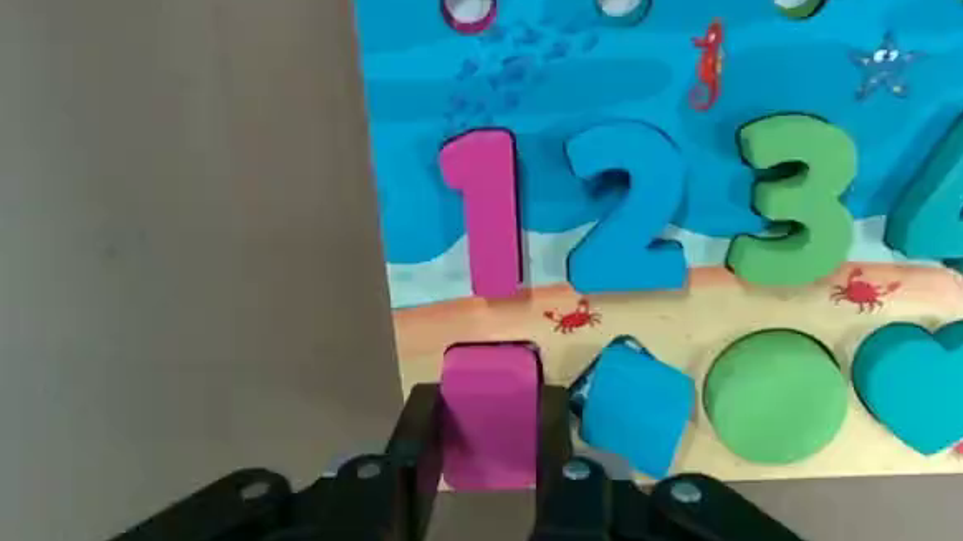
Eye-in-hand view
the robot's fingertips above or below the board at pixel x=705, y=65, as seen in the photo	Below
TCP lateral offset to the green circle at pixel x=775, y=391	Right: 7.0 centimeters
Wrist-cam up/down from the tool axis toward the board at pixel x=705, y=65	Up
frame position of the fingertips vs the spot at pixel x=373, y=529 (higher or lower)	Higher
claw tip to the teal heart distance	11.2 centimeters
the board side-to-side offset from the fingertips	Right: 4.9 centimeters
